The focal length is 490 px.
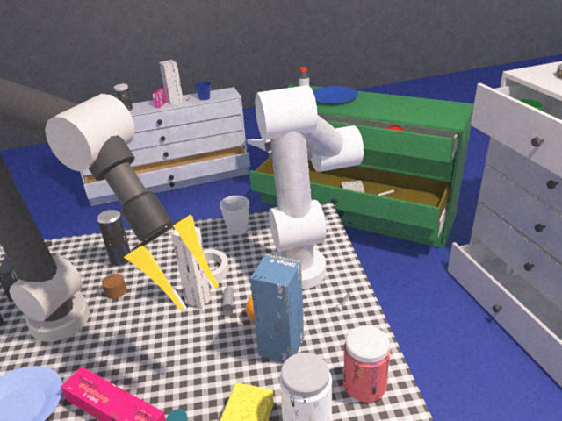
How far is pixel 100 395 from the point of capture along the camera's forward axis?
2.751 ft

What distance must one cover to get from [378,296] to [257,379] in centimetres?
110.9

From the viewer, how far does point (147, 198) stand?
761mm

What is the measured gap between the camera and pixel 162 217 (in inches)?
30.14

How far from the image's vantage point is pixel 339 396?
0.857m

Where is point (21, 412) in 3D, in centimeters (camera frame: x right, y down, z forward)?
(-45.2, 35.3, 85.7)

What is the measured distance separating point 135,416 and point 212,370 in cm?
16.3

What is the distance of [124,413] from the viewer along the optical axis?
0.806 metres

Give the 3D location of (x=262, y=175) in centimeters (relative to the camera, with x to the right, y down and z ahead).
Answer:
(-7.7, -14.9, 212.4)

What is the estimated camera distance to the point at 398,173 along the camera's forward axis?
2.060m

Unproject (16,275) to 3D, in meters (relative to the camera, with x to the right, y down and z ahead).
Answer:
(-0.589, 0.146, 1.094)

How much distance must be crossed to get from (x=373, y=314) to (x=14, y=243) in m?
0.706

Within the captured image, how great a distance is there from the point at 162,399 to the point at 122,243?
423 millimetres

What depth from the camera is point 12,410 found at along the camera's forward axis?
33.96 inches

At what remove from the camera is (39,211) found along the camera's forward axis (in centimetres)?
258.0

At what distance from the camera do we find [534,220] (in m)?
1.608

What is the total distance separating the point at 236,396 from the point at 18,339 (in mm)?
503

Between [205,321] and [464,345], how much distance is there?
3.475 feet
